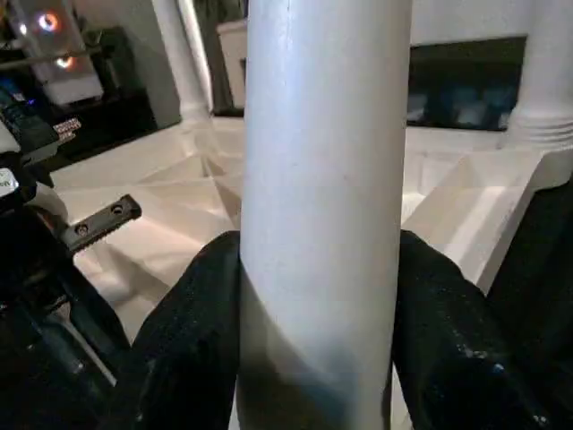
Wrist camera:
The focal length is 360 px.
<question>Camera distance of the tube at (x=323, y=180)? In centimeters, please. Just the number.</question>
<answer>7.0</answer>
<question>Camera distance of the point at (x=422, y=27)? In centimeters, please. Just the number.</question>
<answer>69.4</answer>
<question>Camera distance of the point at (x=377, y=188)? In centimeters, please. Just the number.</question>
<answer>7.2</answer>
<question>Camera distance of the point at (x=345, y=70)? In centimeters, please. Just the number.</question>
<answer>6.8</answer>
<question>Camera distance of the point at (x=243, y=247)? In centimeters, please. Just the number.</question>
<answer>8.3</answer>
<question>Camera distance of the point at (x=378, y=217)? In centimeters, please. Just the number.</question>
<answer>7.3</answer>
